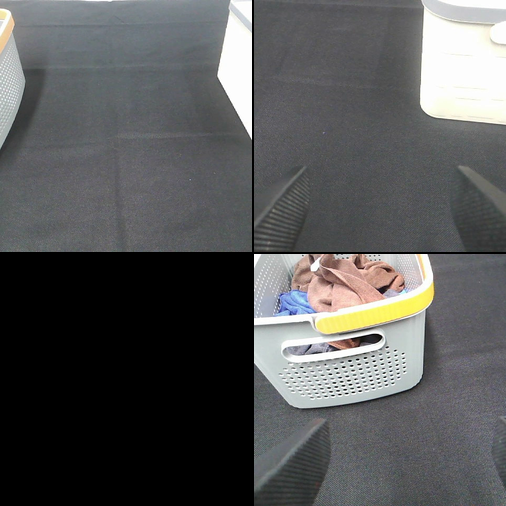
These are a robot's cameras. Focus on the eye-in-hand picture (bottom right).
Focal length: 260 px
What lateral offset do the fingertips have to make up to be aligned with the grey perforated plastic basket located at (x=348, y=372)? Give it in cm. Tell me briefly.
Best guess: 8.0 centimeters to the left.
How far to the side of the end effector does the towel located at (x=344, y=285) lie? Give it in cm. Tell me briefly.
10.2 centimeters to the left, more or less.
how far do the fingers have to go forward to get to the grey perforated plastic basket located at (x=348, y=372)
Give it in cm. Tell me briefly.
22.1 centimeters from the fingertips.
